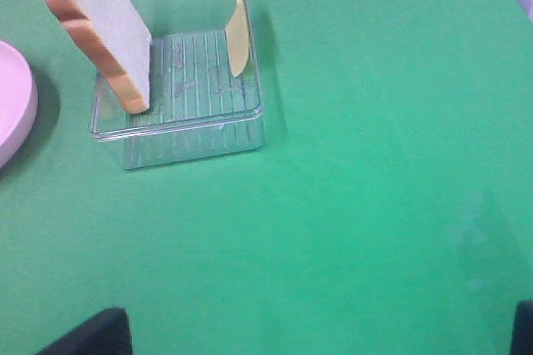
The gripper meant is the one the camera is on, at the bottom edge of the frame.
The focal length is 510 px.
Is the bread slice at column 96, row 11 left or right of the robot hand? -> left
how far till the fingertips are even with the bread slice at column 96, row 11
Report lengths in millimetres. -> 325 mm
